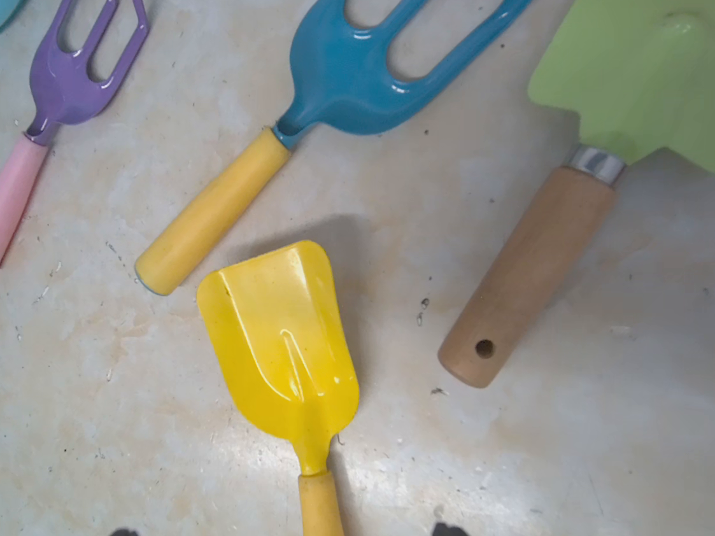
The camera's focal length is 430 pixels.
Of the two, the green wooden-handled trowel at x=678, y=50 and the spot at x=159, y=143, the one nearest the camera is the green wooden-handled trowel at x=678, y=50.
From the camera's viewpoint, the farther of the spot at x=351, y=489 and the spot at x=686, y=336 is the spot at x=351, y=489.
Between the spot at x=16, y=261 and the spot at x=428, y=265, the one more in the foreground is the spot at x=428, y=265.
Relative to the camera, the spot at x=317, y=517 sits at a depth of 19 cm.
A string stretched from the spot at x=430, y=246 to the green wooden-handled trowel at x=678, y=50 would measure 10 cm.
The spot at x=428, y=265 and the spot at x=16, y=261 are 28 cm apart.
